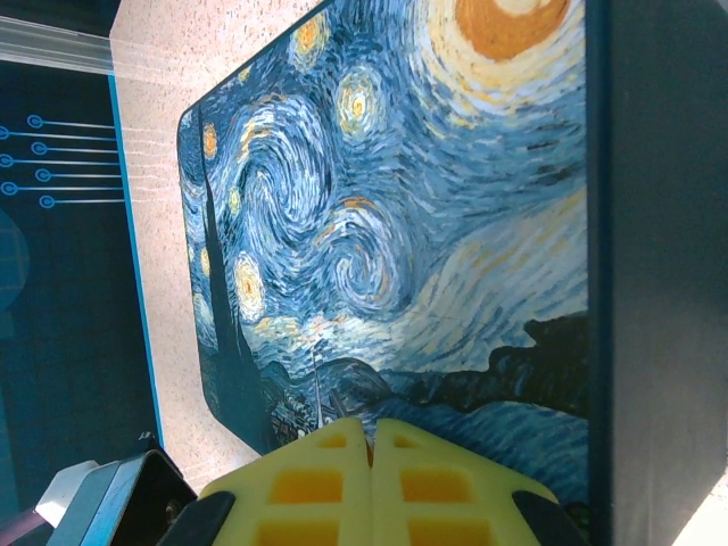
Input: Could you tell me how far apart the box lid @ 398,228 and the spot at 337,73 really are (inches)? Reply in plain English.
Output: Straight line: 1.5 inches.
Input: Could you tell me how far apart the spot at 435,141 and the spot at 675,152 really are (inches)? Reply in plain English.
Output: Straight line: 1.4 inches.
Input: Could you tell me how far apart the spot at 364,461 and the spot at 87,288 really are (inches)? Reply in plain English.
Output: Straight line: 27.2 inches.
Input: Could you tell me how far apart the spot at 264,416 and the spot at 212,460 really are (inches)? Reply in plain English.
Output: Straight line: 13.9 inches.
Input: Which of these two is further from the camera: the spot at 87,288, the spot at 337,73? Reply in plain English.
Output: The spot at 87,288 is more distant.
